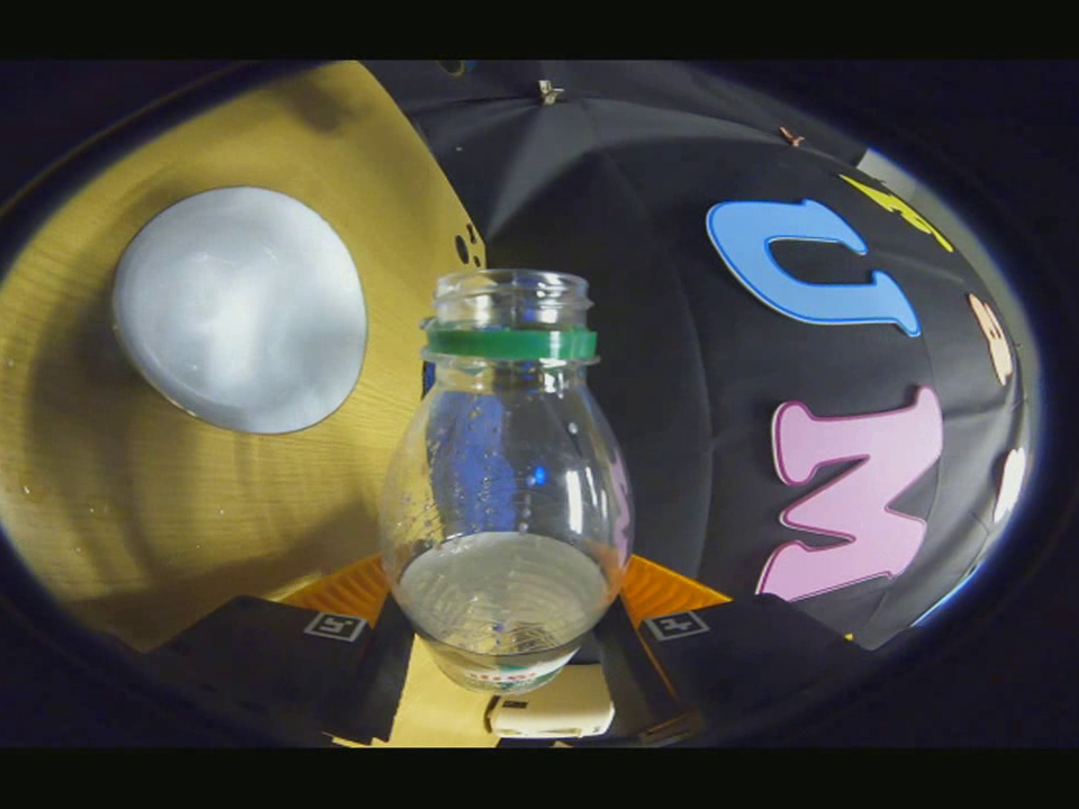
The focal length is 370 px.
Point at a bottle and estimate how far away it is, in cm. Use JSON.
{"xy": [504, 490], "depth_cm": 7.9}
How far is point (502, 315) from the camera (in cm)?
7.4
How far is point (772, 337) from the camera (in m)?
0.378
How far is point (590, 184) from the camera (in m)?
0.491
